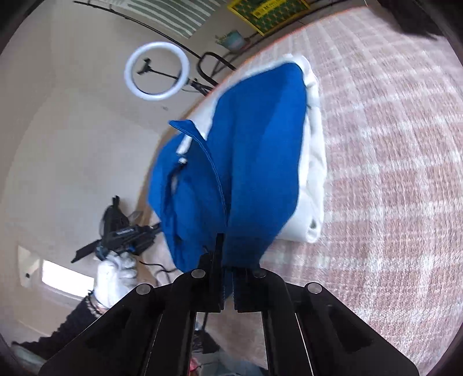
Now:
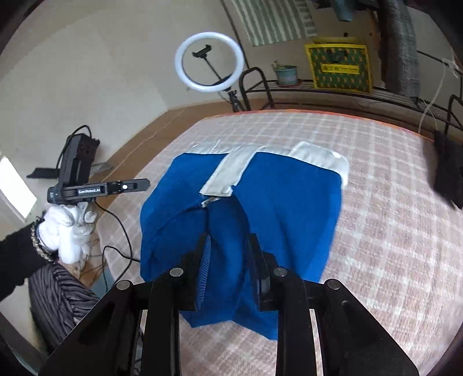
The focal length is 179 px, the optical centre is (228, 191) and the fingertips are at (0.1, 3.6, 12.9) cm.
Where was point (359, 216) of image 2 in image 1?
[348, 90]
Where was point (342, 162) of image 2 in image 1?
[296, 58]
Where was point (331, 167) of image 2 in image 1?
[283, 62]
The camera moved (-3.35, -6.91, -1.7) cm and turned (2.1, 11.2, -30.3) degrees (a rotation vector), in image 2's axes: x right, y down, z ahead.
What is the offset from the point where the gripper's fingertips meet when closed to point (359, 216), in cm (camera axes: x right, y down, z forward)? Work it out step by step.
In image 1: (348, 90)
Lens distortion: too large to triangulate
Depth ≈ 20.1 cm
Right of the camera ≈ 18.5 cm
Down from the camera ≈ 3.5 cm
Offset = (right, down, depth) - fingertips = (18.5, 3.5, 20.1) - (0.1, 3.6, 12.9) = (18.4, -0.1, 7.2) cm
Between the fingers? no
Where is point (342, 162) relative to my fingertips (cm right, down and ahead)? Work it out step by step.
In image 1: (296, 58)
Lens distortion: too large to triangulate
Depth ≈ 21.3 cm
Right of the camera ≈ 16.1 cm
Down from the camera ≈ -4.2 cm
Offset = (right, down, depth) - fingertips = (16.1, -4.2, 21.3) - (0.1, 3.6, 12.9) = (16.0, -7.8, 8.4) cm
Between the fingers? no
